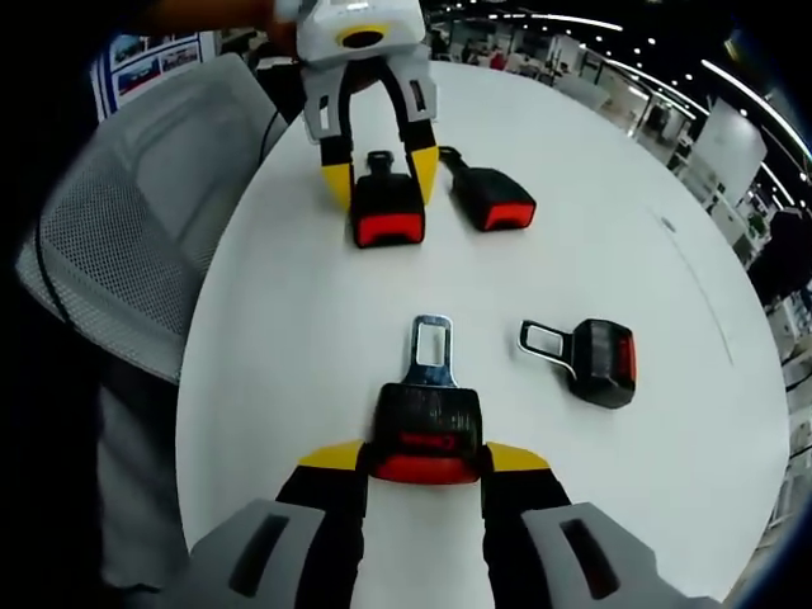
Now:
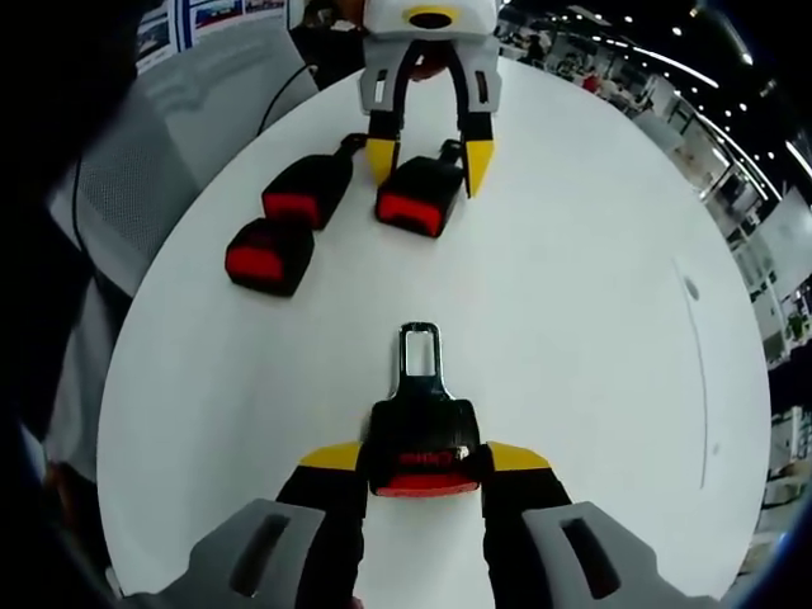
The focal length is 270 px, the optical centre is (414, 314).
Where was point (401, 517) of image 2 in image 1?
[594, 448]
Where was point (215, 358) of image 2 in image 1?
[364, 401]
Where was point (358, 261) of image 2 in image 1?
[463, 263]
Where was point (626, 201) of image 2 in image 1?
[595, 167]
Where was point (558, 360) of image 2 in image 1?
[620, 298]
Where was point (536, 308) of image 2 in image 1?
[592, 267]
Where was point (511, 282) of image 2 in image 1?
[569, 252]
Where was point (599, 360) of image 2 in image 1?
[640, 291]
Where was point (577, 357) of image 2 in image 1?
[628, 293]
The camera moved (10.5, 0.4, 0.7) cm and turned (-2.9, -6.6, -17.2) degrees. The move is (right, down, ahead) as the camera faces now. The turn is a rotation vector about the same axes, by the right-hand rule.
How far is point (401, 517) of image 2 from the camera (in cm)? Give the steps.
In image 1: (594, 448)
Lens distortion: too large to triangulate
Depth by eye ≈ 11.2 cm
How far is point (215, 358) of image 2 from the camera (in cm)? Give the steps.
In image 1: (364, 401)
Lens distortion: too large to triangulate
Depth by eye ≈ 13.6 cm
